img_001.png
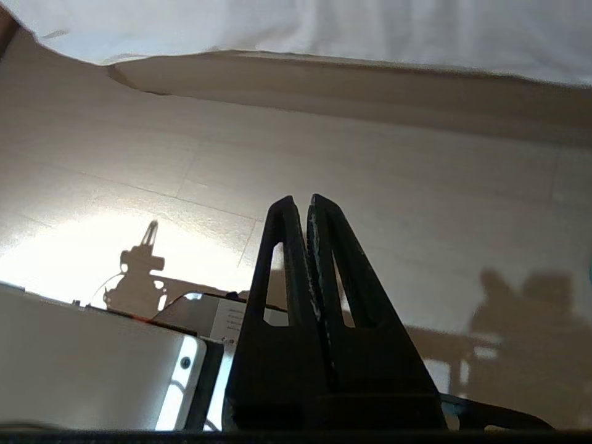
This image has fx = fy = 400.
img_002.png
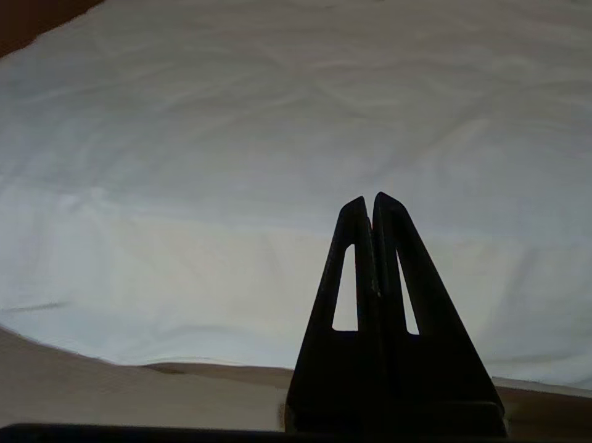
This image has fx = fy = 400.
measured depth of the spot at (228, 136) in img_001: 109.8 centimeters
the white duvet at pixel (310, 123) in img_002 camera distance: 45.0 centimeters
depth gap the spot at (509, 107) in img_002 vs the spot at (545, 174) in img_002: 7.8 centimeters
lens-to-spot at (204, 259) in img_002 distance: 44.0 centimeters
